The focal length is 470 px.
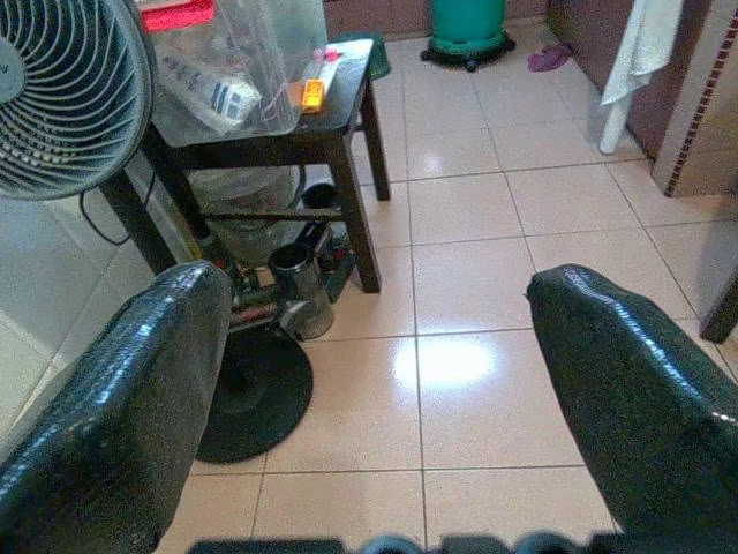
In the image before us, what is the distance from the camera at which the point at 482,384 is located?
33.49 inches

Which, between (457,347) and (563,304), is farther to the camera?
(457,347)

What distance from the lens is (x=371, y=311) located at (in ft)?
3.266

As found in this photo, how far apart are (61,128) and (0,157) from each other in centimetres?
6.3

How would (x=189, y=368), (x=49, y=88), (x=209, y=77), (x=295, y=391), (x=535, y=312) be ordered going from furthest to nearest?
(x=295, y=391), (x=209, y=77), (x=49, y=88), (x=535, y=312), (x=189, y=368)

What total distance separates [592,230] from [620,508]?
1085mm

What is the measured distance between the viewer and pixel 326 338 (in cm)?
96.7

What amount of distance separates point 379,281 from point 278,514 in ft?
1.597

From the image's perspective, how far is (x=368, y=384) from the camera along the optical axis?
2.903ft

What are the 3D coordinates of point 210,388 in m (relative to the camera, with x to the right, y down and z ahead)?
(-0.029, 0.022, 0.086)

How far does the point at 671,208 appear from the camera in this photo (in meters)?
1.059

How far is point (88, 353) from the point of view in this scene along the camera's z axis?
66mm

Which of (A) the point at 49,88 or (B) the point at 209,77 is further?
(B) the point at 209,77

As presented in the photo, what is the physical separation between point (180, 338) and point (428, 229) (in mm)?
1083

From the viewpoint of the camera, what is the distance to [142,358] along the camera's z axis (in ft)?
0.212

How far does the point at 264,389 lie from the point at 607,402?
86.6 cm

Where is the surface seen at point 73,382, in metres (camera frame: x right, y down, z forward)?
(-0.038, 0.014, 0.060)

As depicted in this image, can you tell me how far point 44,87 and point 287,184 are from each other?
2.096ft

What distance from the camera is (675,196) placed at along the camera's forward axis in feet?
3.545

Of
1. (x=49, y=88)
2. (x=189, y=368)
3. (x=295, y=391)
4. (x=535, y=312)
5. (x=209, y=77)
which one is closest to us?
(x=189, y=368)

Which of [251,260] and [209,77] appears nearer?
[209,77]

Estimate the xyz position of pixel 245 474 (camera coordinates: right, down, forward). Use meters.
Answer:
(-0.218, 0.354, 0.814)

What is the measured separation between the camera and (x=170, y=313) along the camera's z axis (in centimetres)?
7.3
